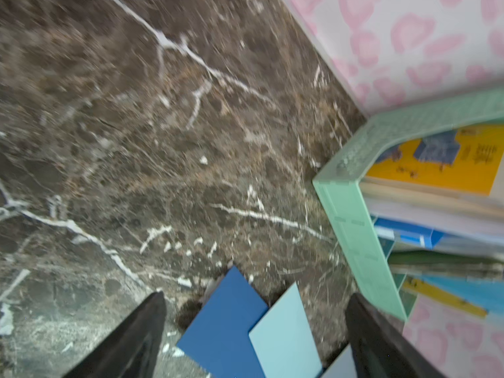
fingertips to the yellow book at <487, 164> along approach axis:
229 mm
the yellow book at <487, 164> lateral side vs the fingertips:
right
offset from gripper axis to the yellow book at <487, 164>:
331 mm right, 38 mm down
